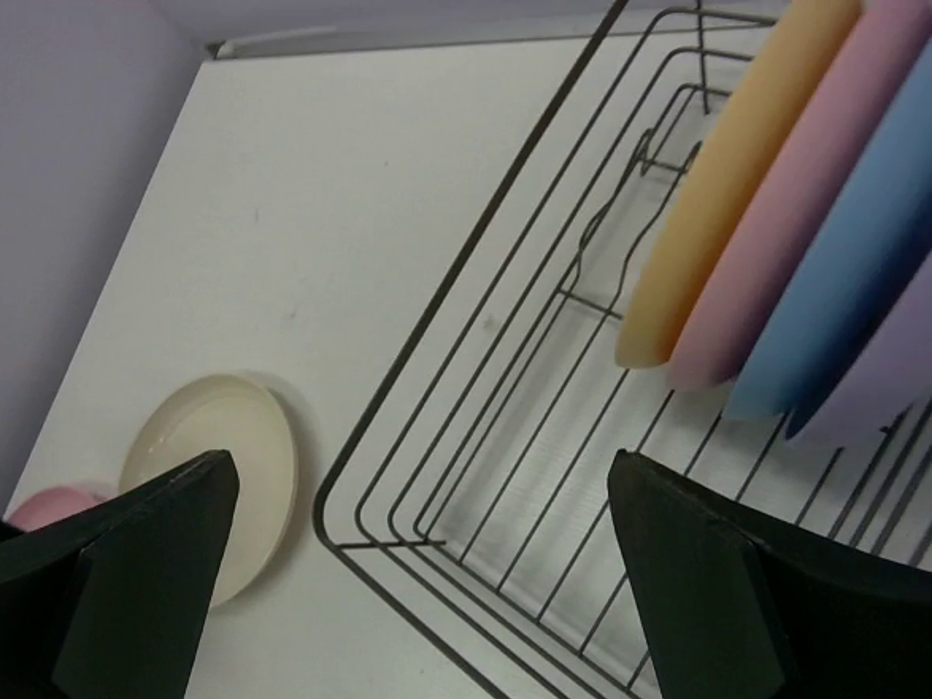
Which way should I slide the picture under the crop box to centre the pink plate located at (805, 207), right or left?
left

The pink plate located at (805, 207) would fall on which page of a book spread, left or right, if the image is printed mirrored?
left

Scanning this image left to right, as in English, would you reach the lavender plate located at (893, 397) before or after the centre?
after

